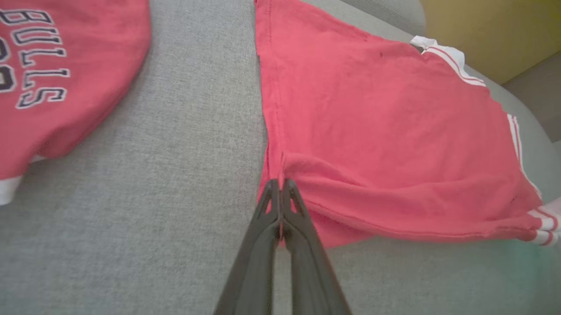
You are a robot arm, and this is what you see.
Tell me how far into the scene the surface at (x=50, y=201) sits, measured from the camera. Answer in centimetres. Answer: 11.7 cm
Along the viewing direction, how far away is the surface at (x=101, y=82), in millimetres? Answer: 130 mm
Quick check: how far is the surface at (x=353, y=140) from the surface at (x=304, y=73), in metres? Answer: 0.080 m
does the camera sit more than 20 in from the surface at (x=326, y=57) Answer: No
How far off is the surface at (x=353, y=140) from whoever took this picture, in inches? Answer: 8.0 in
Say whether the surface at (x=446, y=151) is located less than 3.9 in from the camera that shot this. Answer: No
